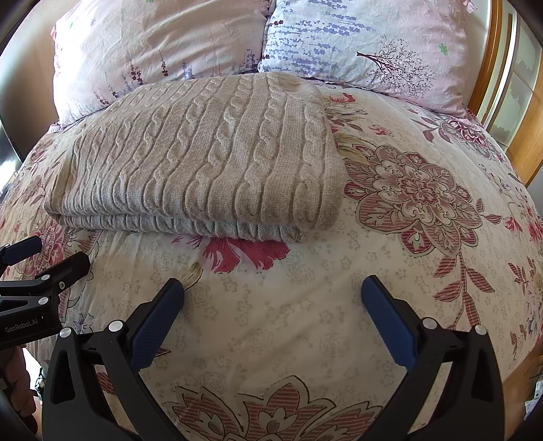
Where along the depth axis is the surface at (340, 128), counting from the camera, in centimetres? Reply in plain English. Seen from the camera, the surface at (340, 128) lies at a depth of 19.4 cm.
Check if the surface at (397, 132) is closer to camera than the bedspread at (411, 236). No
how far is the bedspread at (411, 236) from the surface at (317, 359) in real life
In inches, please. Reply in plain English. The actual distance between the surface at (317, 359) and the bedspread at (411, 236) is close to 3.9 in.
